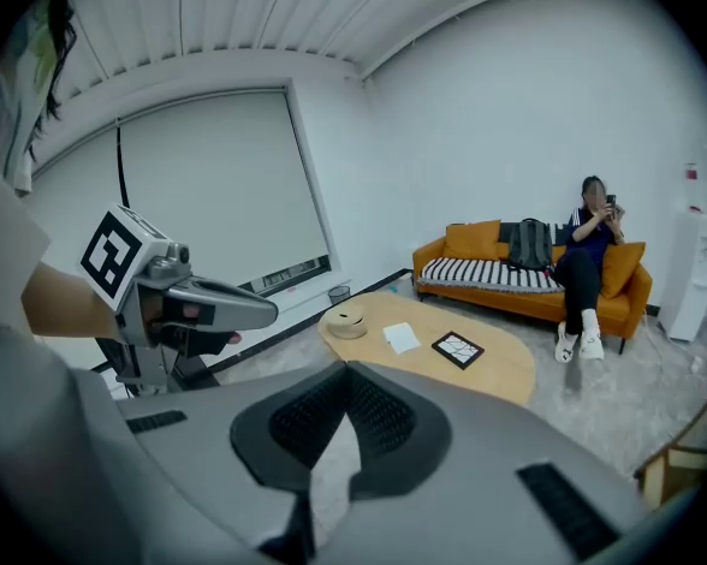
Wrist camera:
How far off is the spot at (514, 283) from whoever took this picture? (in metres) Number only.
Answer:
0.93
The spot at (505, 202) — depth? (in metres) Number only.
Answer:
1.19
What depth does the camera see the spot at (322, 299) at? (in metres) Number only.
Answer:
1.77
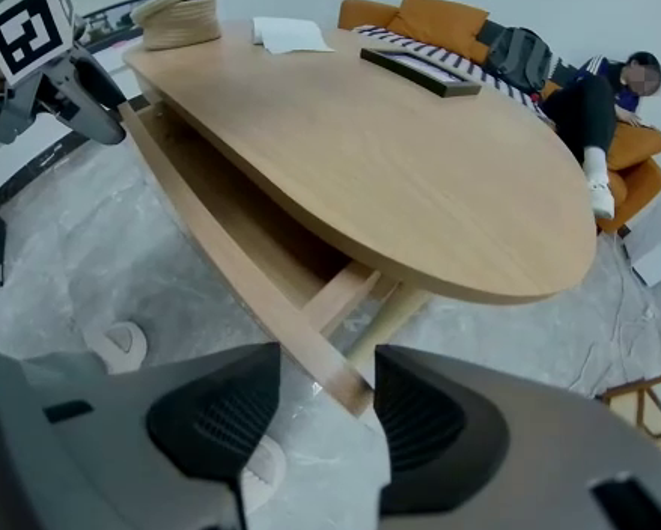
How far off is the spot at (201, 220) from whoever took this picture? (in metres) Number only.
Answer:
0.11
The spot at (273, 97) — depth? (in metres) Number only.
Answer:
0.16
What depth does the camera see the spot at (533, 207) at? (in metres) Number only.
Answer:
0.13
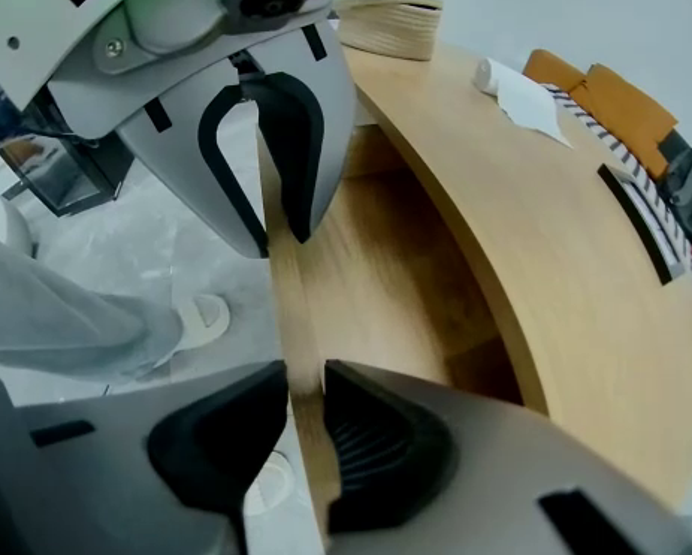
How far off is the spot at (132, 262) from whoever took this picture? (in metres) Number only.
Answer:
0.53
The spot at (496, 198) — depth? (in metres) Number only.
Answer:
0.13
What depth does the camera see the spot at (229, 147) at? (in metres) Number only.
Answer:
0.78
